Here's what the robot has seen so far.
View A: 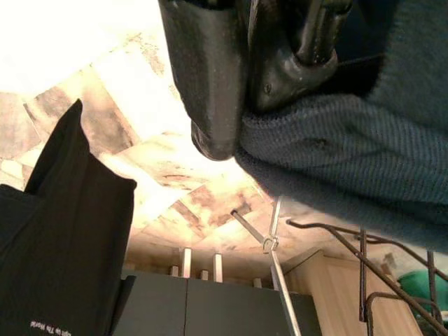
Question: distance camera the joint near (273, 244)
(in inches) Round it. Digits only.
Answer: 37

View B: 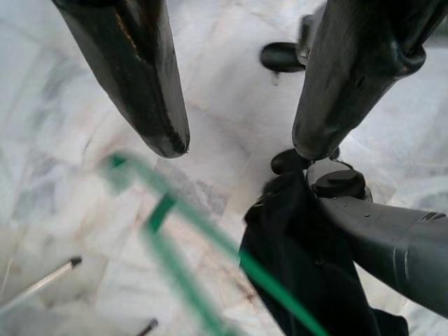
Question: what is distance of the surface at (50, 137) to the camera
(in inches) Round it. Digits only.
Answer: 30

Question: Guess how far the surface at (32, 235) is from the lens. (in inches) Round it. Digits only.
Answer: 33

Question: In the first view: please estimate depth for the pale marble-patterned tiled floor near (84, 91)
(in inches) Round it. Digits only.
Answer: 33

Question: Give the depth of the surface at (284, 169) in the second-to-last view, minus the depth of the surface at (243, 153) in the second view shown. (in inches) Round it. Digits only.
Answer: -27

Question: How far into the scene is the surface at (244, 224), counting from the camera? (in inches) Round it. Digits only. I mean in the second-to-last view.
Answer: 45

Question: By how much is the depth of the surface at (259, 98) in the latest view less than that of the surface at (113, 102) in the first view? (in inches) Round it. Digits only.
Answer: 6

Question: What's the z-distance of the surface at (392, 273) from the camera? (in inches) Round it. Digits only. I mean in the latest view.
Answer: 11

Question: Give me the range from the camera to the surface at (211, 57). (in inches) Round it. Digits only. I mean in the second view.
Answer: 27

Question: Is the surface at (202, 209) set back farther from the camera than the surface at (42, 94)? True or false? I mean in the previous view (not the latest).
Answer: True

